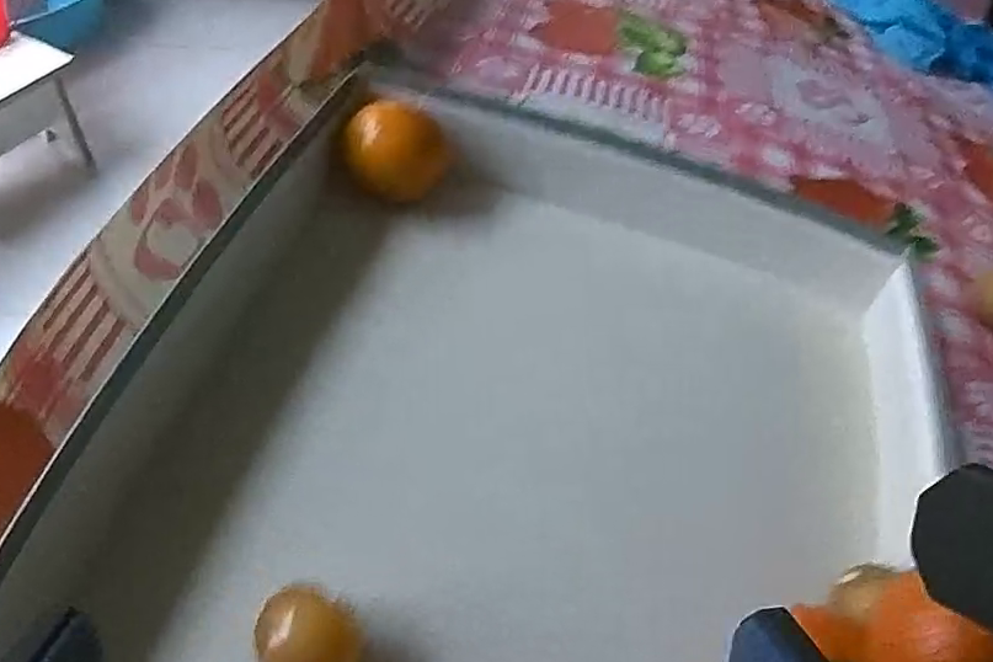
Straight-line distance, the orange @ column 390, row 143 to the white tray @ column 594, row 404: 10.7 cm.
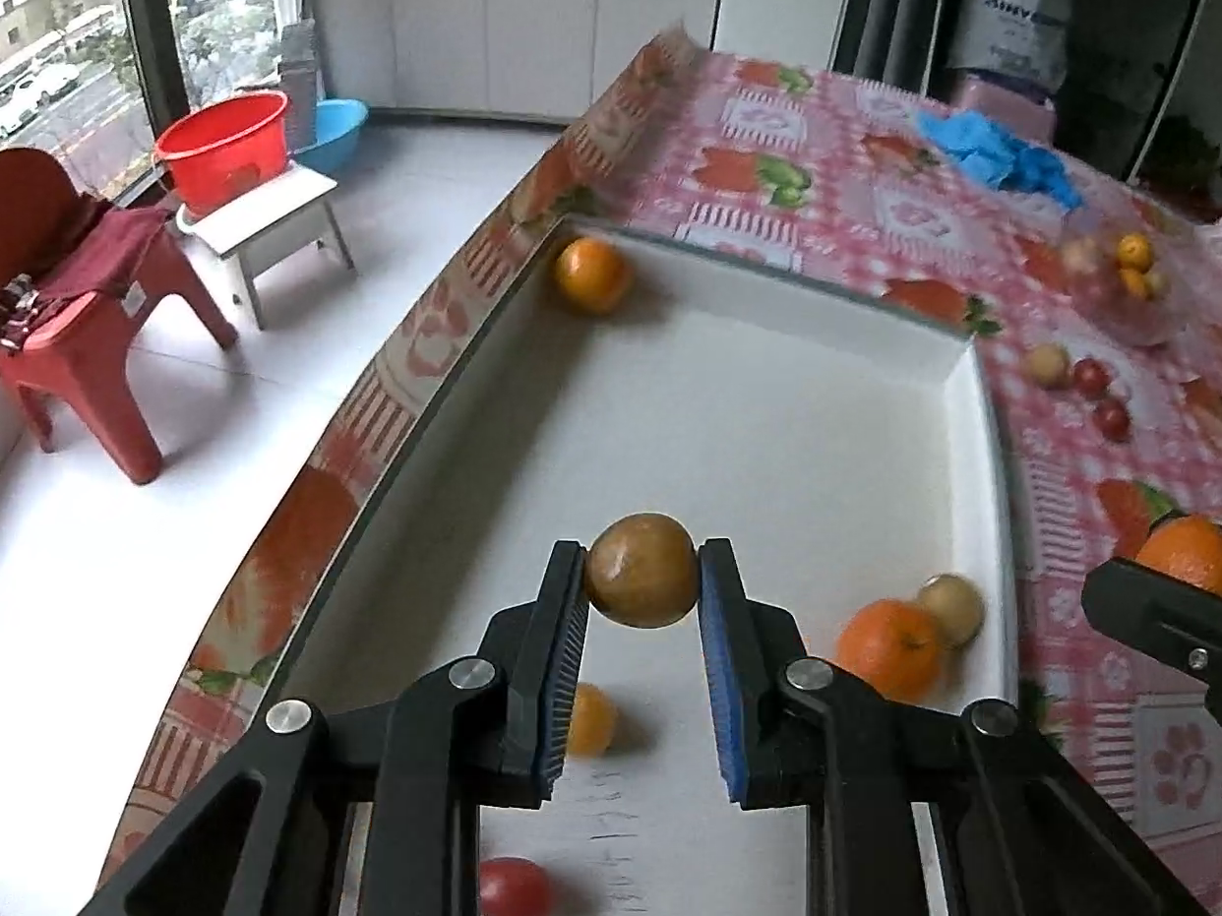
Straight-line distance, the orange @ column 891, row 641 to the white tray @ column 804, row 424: 11.4 cm.
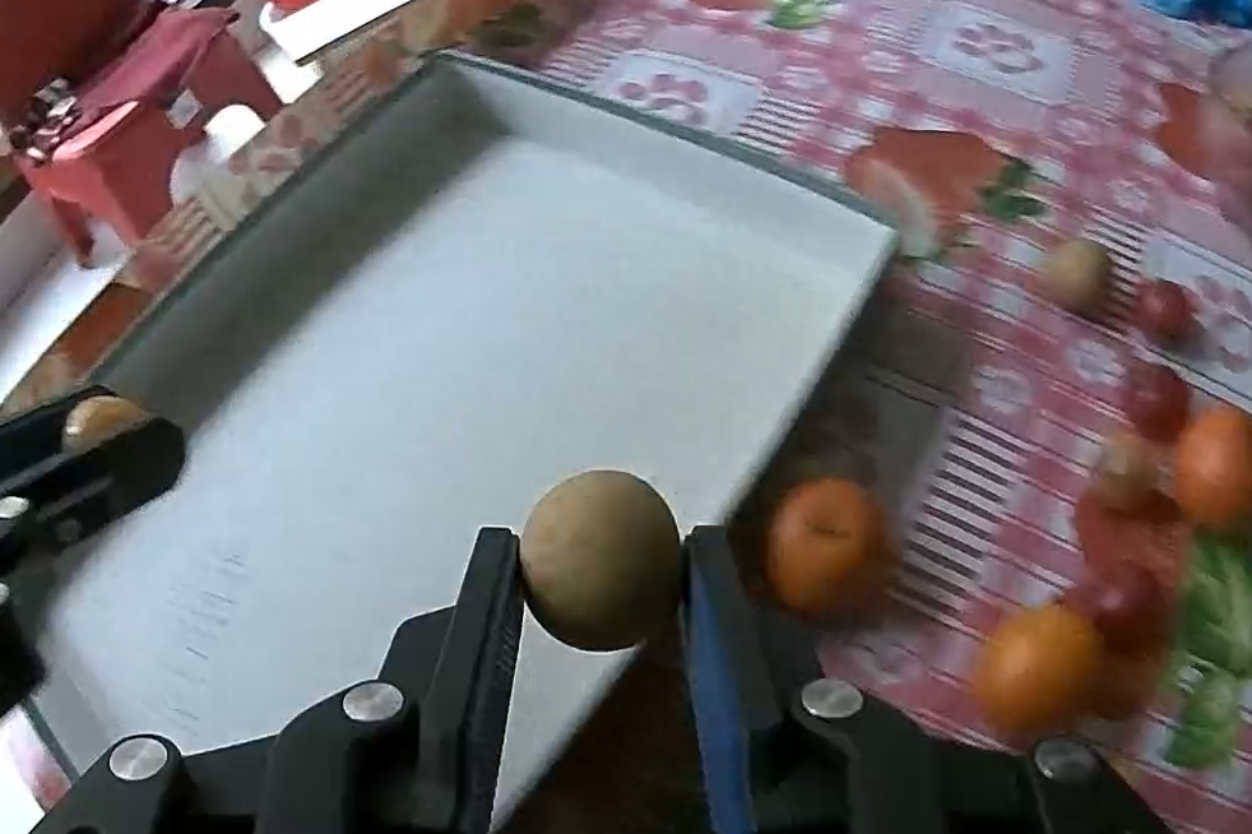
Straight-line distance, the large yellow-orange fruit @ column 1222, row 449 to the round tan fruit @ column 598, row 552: 19.3 cm.
